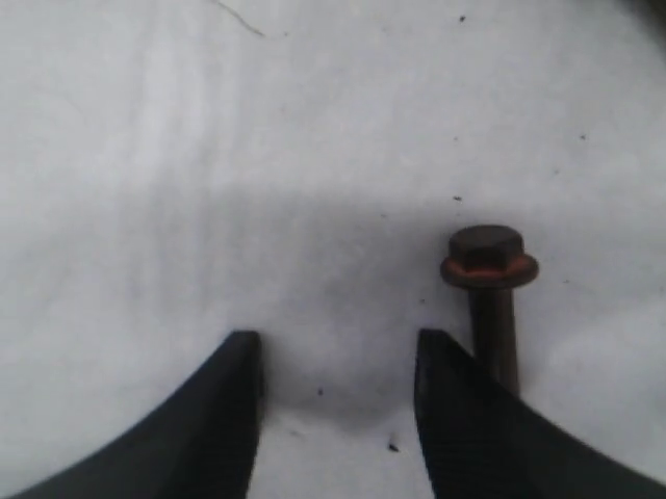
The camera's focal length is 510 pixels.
**Question:** What's the distance to the spot at pixel 506,230 from the camera position, in meters? Digits only.
**Answer:** 0.109

**Question:** How much distance separates the camera from the rusty bolt located at 489,272, in meters? Digits only.
**Answer:** 0.106

**Question:** Camera-to-spot at pixel 228,193 range, in meters? Digits only.
**Answer:** 0.101

**Question:** What depth would a depth sensor at the camera report for the spot at pixel 569,137, in meters? Digits only.
**Answer:** 0.109

**Question:** I'm checking: the spot at pixel 136,303 further than 0.06 m from the camera? True or false?
**Answer:** True

**Question:** Need depth of the spot at pixel 539,303 from the camera. Give it in meters. Digits only.
**Answer:** 0.116

